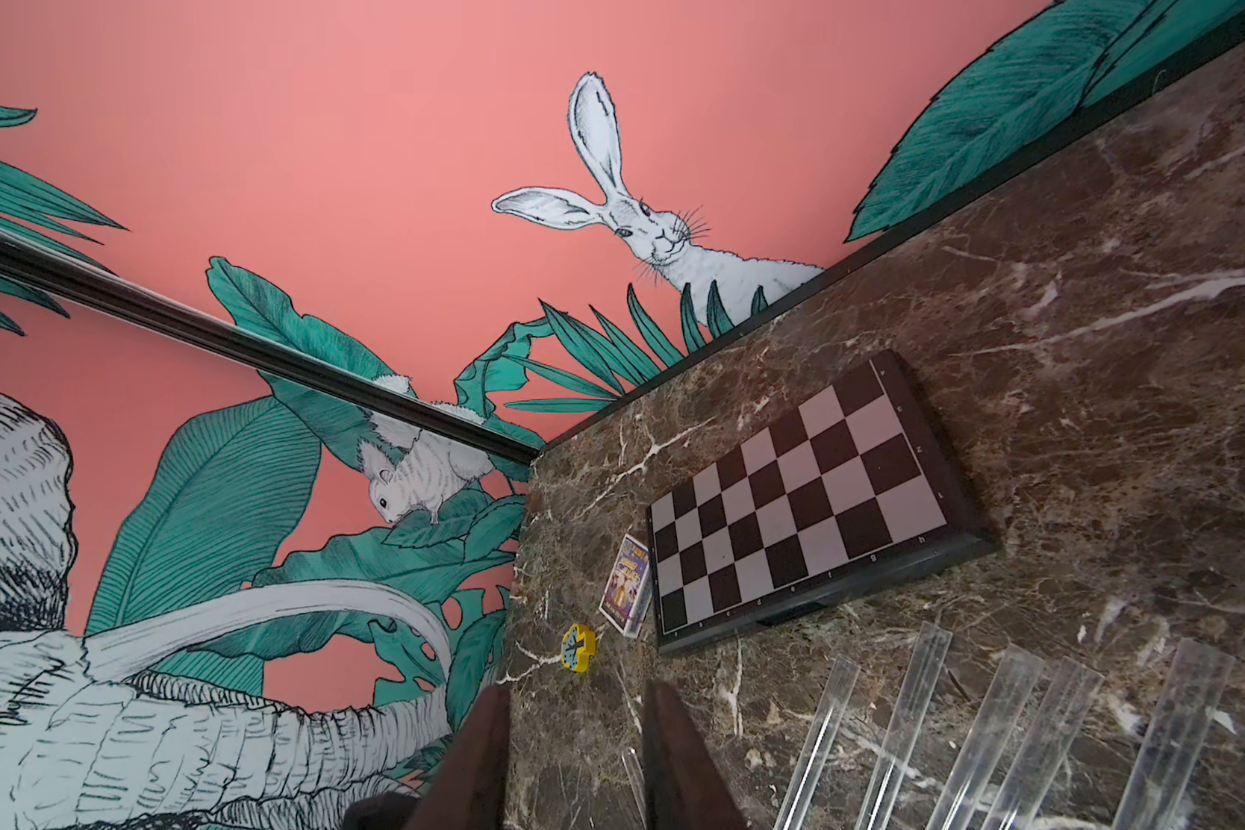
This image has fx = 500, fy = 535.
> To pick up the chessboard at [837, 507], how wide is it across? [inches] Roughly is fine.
6 in.
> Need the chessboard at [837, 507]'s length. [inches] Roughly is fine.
11 in.
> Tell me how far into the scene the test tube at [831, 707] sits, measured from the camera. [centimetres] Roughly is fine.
35 cm.
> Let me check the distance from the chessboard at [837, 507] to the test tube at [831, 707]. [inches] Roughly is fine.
5 in.
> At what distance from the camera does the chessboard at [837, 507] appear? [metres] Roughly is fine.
0.37 m.
